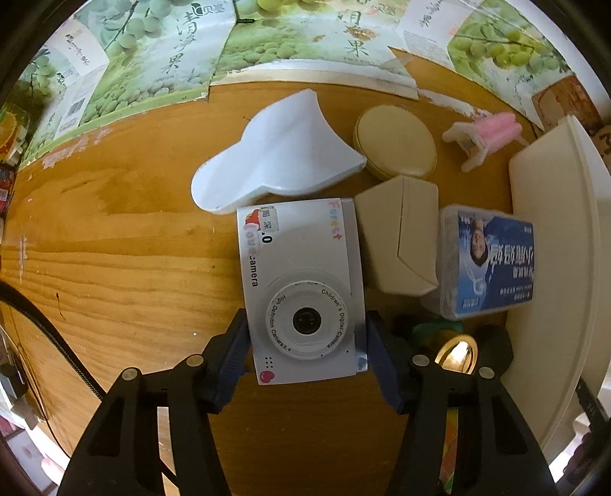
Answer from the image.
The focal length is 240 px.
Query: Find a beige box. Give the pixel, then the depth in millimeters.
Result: (400, 236), 105 millimetres
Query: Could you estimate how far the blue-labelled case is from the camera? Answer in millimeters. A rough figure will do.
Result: 97 millimetres
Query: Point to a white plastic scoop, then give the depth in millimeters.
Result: (278, 155), 106 millimetres
